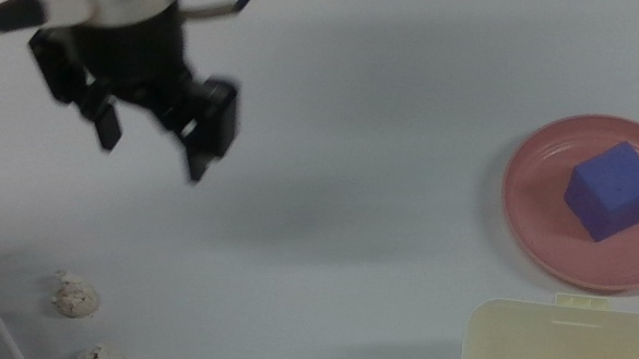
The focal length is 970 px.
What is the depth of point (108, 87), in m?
0.636
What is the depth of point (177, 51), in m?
0.606
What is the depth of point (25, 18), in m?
0.531
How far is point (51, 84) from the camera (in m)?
0.672
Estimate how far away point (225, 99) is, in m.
0.628
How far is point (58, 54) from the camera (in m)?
0.647
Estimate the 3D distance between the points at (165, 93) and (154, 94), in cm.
0.8
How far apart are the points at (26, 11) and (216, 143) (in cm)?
16.0
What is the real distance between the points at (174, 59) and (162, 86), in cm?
2.7
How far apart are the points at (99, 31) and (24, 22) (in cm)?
4.3
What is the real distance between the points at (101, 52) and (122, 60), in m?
0.013
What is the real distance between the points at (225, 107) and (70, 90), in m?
0.126
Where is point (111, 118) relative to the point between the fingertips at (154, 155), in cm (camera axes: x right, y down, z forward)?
-2.8, -2.5, -1.2
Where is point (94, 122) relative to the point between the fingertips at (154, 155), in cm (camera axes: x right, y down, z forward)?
-3.6, -1.9, -2.9
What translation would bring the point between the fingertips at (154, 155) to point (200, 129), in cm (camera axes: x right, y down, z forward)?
4.3, -1.0, -4.8
